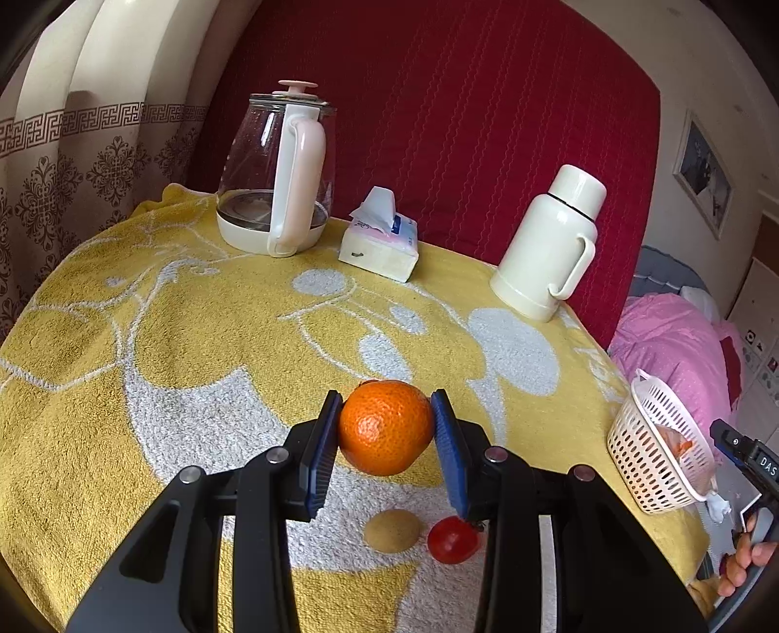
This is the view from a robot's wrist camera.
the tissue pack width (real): 3.4 inches
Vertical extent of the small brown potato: 0.8 inches
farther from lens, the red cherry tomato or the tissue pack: the tissue pack
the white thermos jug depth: 14.8 inches
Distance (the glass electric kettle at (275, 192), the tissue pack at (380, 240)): 5.3 inches
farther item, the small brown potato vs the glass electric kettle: the glass electric kettle
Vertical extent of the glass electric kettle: 6.9 inches
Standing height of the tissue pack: 2.6 inches
